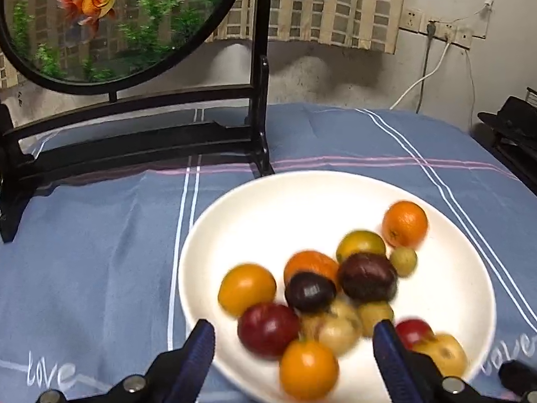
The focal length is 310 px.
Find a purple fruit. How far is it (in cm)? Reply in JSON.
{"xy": [268, 328], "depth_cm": 17.5}
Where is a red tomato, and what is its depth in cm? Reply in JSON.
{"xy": [413, 330], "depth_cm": 19.0}
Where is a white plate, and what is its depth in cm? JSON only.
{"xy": [274, 217], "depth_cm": 29.5}
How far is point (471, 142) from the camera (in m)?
0.515
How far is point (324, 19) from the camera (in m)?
0.673
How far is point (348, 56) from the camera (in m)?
0.887
